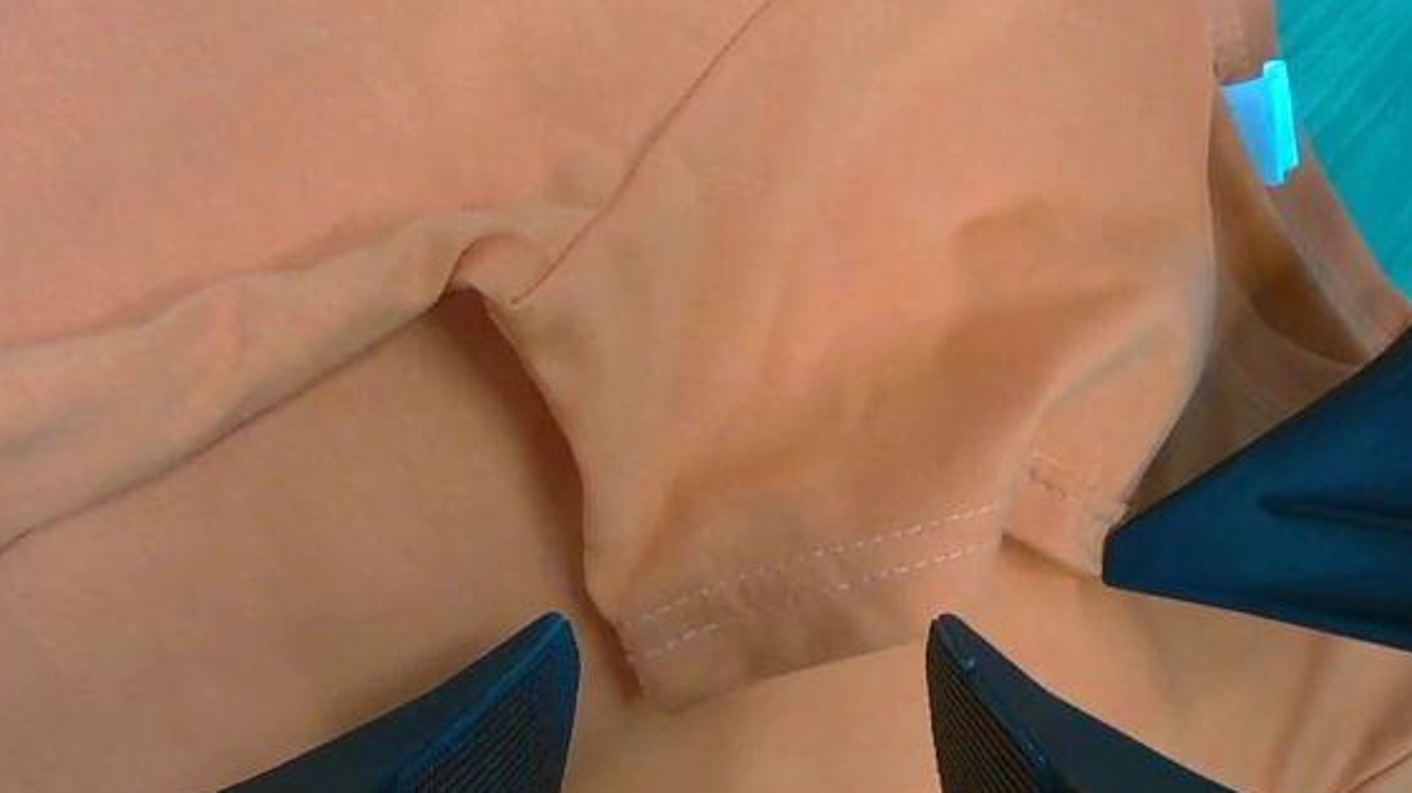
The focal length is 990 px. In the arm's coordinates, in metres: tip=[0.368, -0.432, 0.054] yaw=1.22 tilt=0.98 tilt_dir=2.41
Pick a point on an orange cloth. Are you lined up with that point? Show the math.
Orange cloth: pixel (844, 225)
Going straight down, the gripper lands at: (671, 605)
Offset right in the picture ~ 0.039 m
Offset up in the picture ~ 0.074 m
Picture right, in the arm's axes = (cos(yaw), sin(yaw)) = (cos(1.22), sin(1.22)) = (0.344, 0.939)
Picture up, in the arm's axes = (-sin(yaw), cos(yaw)) = (-0.939, 0.344)
Move = offset right * picture right + offset up * picture up = 0.039 * (0.344, 0.939) + 0.074 * (-0.939, 0.344) = (-0.056, 0.062) m
Target = tip + move = (0.368, -0.432) + (-0.056, 0.062) = (0.312, -0.370) m
Length of the move = sqrt((-0.056)**2 + 0.062**2) = 0.084 m
Lined up (within 0.02 m)? 0.084 >= 0.02, so no
